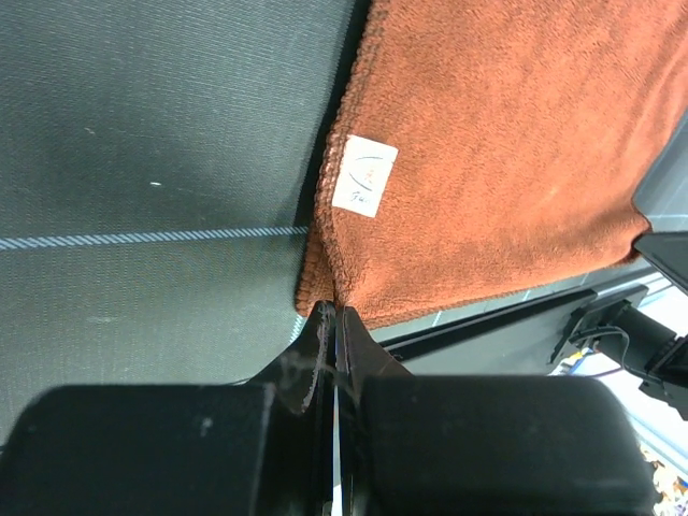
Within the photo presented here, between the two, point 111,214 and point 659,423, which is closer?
point 111,214

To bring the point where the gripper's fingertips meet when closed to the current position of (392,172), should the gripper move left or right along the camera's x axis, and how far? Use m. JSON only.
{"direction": "right", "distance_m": 0.021}

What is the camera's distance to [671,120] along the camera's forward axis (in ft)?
0.949

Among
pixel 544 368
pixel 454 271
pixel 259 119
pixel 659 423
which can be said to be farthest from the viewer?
pixel 659 423

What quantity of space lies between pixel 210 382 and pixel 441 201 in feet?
0.398

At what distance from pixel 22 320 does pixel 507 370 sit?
370mm

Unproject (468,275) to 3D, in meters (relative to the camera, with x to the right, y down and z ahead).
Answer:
(0.063, 0.008, 0.214)

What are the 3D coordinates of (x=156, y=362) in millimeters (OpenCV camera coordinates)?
(-66, 36, 146)

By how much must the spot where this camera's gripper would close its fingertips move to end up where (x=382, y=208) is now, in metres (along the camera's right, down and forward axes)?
(0.018, -0.038, 0.014)

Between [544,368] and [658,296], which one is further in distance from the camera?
[658,296]

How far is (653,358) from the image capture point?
0.420 m

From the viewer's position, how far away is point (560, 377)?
35mm

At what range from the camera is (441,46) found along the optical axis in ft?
0.464

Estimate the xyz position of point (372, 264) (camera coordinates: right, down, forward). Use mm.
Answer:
(11, 2, 168)

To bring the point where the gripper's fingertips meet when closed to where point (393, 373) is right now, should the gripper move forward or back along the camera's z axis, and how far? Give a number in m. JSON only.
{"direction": "back", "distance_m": 0.066}

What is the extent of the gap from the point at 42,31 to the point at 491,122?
0.505ft

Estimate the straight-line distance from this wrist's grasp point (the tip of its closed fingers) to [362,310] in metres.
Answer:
0.024

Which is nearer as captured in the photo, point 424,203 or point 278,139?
point 278,139

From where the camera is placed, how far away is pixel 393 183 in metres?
0.161

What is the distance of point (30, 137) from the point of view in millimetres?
92

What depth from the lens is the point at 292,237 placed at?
6.02 inches

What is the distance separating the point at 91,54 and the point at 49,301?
0.215 ft

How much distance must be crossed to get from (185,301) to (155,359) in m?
0.025

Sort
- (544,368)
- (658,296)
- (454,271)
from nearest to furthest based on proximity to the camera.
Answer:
(454,271) < (544,368) < (658,296)

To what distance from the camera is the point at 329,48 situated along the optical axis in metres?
0.122

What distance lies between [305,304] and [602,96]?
0.624 feet

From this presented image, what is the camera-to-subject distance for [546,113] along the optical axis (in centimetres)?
19.8
